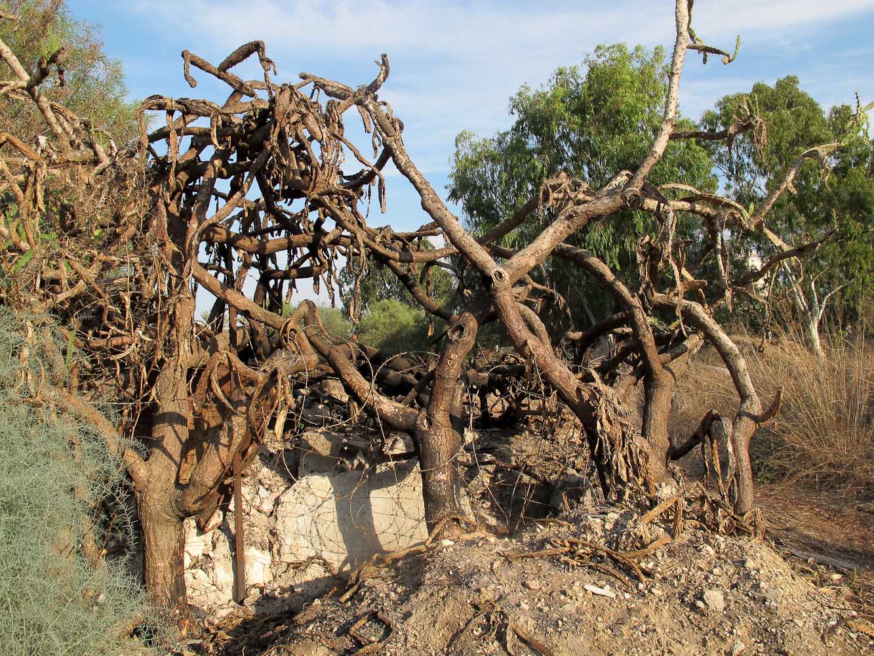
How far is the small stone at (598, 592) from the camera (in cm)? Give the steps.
Endpoints: (583, 586), (616, 594)
Physical span ≈ 15.4 cm
Apparent span = √((616 - 583)² + (594 - 586)²) = 34 px
Focal length ≈ 710 px
Depth = focal length × physical span / apparent span = 710 × 15.4 / 34 = 321.6 cm
